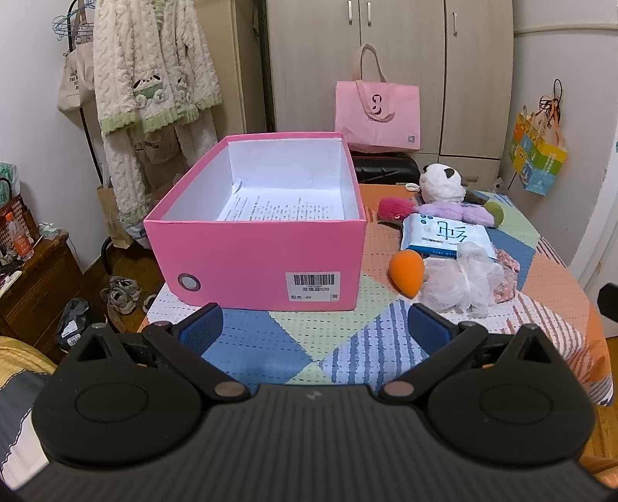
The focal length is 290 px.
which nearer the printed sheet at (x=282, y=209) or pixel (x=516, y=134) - the printed sheet at (x=282, y=209)
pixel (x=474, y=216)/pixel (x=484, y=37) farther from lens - pixel (x=484, y=37)
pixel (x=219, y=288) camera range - 28.2 cm
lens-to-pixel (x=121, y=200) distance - 85.3 cm
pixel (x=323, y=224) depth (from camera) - 23.2 cm
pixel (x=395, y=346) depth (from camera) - 25.2 cm
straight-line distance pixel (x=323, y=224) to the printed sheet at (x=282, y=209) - 24.9 cm
